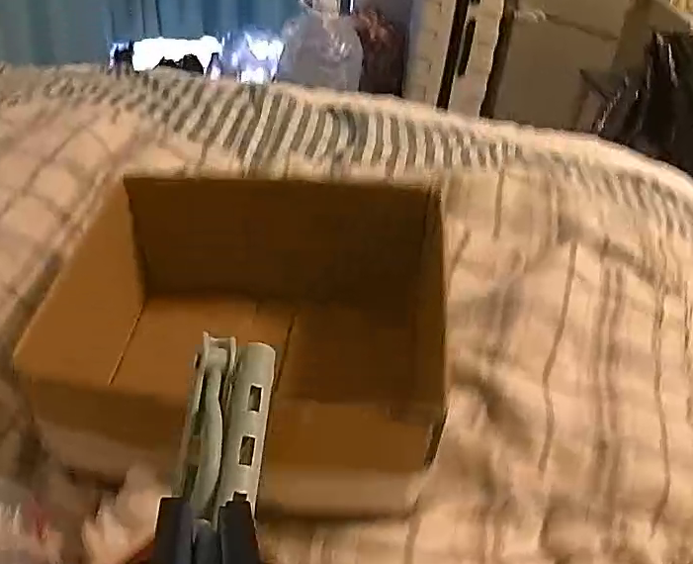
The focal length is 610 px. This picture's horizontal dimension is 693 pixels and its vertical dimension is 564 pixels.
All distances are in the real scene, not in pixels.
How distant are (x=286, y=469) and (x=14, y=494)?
0.498 feet

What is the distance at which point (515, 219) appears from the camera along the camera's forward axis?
0.518 meters

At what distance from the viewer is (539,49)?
2.050 meters

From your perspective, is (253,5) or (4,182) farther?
(253,5)

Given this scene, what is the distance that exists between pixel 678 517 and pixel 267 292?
1.129 feet

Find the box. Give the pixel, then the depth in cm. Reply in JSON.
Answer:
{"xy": [105, 353], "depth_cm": 36.7}

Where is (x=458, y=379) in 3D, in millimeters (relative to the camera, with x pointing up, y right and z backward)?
(-66, 80, -415)

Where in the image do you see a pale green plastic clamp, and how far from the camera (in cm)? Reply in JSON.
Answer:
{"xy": [227, 423], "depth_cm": 13.0}

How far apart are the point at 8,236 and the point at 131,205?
4.26 inches

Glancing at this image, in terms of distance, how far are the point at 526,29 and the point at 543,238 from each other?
180.4cm

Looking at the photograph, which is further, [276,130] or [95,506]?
[276,130]

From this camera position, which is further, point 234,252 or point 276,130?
point 276,130

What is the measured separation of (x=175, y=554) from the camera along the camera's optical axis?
9.0 cm

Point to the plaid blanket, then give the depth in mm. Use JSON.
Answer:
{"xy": [598, 486], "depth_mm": 360}

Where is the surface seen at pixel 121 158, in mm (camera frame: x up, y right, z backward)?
(114, -195, -503)

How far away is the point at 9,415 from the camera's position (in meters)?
0.327

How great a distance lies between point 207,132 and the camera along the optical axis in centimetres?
58.5

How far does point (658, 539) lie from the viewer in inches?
13.16

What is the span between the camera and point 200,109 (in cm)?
61.8

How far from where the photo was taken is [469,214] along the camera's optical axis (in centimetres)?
52.2
